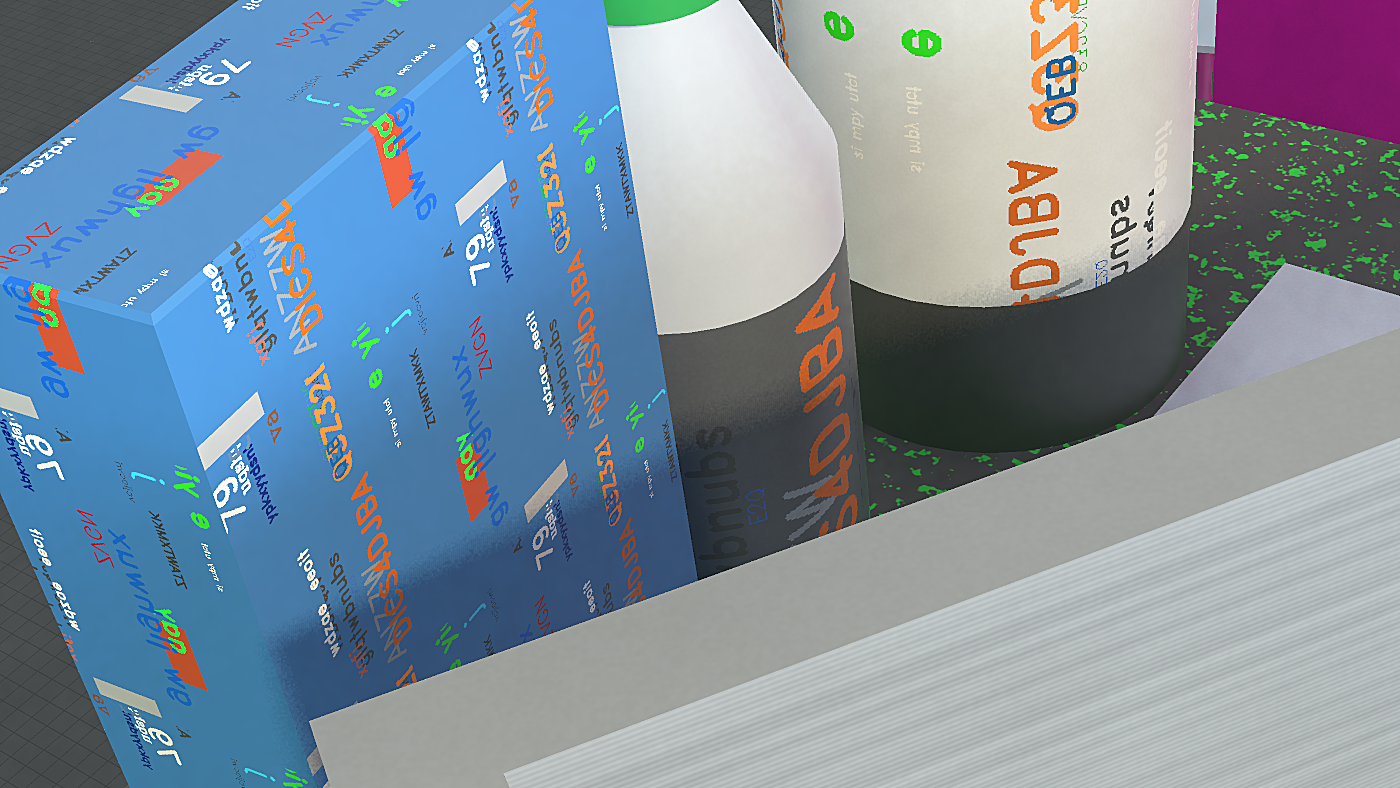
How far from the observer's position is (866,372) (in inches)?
17.74

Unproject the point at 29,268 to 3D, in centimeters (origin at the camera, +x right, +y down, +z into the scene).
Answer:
(-7.2, -1.4, 22.0)

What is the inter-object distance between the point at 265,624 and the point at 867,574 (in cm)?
8.9

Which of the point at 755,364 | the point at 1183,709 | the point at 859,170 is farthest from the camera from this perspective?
the point at 859,170

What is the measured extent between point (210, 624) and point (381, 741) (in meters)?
0.08

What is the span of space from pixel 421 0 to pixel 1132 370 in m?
0.23

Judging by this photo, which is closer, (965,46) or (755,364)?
(755,364)

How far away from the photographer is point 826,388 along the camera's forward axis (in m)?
0.36

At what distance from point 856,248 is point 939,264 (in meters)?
0.02

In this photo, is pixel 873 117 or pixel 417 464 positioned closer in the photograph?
pixel 417 464

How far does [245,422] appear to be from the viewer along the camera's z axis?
22.6 centimetres

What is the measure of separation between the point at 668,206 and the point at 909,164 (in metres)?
0.09

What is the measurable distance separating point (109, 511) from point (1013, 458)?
250 millimetres

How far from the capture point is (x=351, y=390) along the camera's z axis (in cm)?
24.2

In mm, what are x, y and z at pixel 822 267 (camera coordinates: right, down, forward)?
(21, -22, 346)

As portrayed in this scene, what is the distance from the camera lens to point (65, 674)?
1.78m

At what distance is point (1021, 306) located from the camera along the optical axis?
1.388ft

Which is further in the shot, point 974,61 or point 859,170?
point 859,170

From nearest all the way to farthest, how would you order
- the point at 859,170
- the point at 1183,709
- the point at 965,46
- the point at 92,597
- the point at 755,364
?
the point at 1183,709, the point at 92,597, the point at 755,364, the point at 965,46, the point at 859,170

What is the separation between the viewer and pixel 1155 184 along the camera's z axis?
42.0 centimetres

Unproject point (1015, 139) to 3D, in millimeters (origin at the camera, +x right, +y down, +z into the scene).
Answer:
(62, -50, 398)

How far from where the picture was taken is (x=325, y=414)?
239mm

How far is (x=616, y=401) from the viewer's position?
0.984ft
